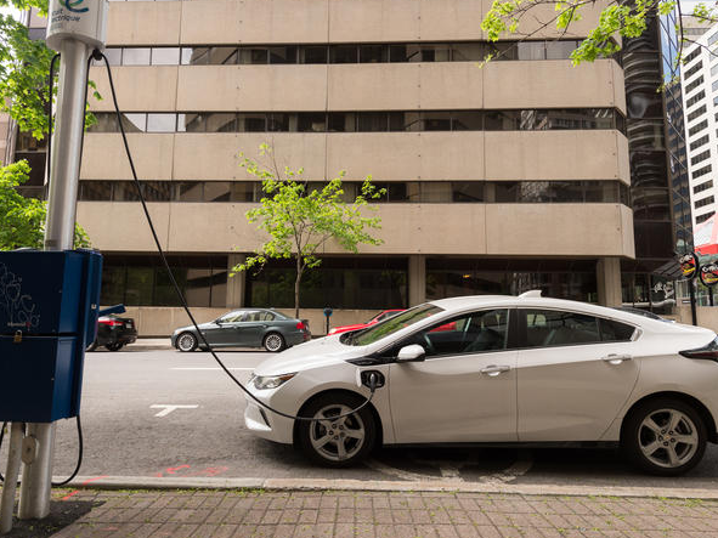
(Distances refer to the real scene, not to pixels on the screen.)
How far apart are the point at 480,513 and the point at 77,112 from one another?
3737mm

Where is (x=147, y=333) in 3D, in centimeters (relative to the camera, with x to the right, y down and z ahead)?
(-1051, 320, 2271)

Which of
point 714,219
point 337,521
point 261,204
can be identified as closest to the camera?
point 337,521

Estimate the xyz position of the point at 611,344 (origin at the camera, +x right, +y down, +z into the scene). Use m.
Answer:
(2.30, 0.69, 4.34)

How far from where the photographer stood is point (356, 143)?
23.0 metres

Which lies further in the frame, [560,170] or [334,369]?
[560,170]

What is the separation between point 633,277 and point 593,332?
2602 cm

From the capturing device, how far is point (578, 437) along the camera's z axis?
4.18 m

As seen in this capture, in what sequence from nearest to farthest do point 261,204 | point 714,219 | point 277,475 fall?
point 277,475 → point 261,204 → point 714,219

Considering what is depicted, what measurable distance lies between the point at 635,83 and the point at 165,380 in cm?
2959

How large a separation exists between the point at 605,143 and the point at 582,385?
21952 millimetres

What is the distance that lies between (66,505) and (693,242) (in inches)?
1601

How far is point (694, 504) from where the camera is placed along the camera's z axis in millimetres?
3353

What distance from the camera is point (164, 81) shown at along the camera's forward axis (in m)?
23.5

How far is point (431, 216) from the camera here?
22.6 m

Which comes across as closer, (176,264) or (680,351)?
(680,351)

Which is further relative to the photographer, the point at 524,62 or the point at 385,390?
the point at 524,62

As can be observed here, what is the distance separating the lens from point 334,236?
2147 centimetres

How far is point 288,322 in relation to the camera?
1583 centimetres

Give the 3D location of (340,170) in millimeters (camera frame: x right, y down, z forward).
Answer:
(-918, -4781, 22758)

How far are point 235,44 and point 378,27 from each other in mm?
7346

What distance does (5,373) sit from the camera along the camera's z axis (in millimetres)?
2563

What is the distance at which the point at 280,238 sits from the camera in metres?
20.2
